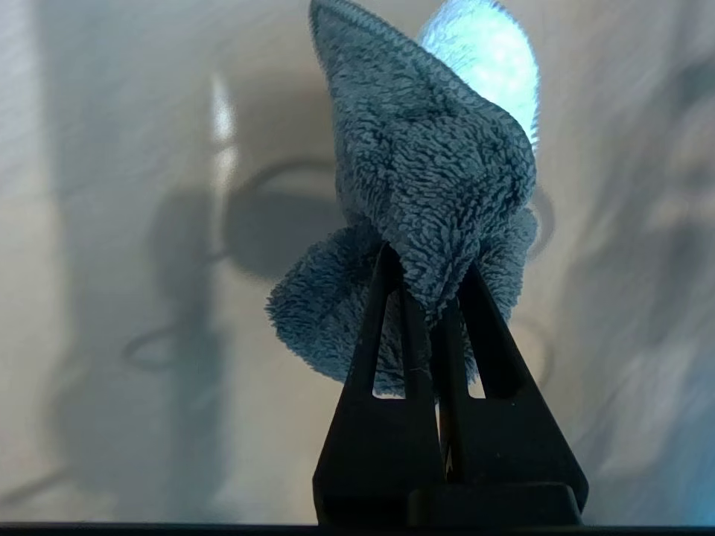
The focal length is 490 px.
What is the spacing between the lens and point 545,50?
0.861ft

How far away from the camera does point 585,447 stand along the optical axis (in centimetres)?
39.6

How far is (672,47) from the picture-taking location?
0.262 meters

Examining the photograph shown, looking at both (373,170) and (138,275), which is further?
(138,275)

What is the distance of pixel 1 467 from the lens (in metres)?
0.375

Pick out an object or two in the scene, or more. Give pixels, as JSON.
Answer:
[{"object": "cloth", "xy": [426, 194]}]

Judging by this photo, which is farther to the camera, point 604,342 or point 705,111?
point 604,342

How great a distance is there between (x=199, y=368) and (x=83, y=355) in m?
0.076

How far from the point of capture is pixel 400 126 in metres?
0.115

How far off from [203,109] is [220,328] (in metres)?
0.145

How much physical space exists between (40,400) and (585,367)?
1.303 feet

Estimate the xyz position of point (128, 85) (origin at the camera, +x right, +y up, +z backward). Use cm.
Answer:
(-12.2, 9.8, -27.0)

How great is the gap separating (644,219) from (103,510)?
1.524 ft

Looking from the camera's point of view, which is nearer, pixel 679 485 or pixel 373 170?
pixel 373 170

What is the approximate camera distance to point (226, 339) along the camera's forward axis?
345 millimetres

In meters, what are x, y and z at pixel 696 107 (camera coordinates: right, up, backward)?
(0.198, 0.094, -0.274)

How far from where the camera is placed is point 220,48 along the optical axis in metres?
0.265

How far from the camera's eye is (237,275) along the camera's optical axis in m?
0.325
